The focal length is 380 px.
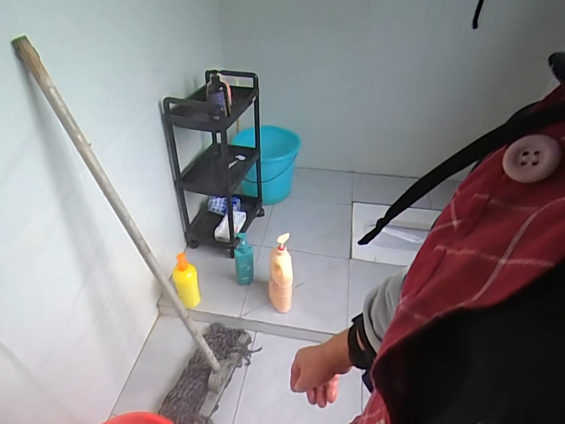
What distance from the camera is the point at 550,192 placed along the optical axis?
180 mm

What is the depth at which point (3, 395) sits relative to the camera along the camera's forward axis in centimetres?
69.5

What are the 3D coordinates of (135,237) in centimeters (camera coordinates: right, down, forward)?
(-35.4, 6.1, 88.9)

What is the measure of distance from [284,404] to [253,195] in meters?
0.810

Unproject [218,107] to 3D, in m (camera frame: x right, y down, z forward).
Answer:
(-0.193, -0.312, 1.116)

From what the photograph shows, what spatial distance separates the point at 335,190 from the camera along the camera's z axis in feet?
5.935

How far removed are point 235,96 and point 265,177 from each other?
1.260 feet

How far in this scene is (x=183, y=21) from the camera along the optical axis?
879 millimetres

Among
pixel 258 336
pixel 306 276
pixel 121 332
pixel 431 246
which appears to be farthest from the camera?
pixel 306 276

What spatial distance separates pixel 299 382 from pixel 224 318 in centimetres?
82.0

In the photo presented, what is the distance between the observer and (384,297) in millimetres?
443

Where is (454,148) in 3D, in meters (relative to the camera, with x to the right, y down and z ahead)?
(0.977, -0.363, 2.225)

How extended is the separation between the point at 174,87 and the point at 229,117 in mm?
289

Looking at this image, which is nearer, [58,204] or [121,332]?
[58,204]

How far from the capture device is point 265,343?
1.326 meters

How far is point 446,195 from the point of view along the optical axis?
1.688 meters

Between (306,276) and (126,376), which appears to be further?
(306,276)

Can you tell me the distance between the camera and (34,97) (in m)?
0.713

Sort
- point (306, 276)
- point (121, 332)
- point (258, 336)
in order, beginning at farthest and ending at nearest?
1. point (306, 276)
2. point (258, 336)
3. point (121, 332)

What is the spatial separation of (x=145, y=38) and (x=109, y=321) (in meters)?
0.803

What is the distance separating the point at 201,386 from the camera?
3.818 feet

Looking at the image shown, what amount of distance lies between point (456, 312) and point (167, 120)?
119.6cm

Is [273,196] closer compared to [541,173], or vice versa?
[541,173]
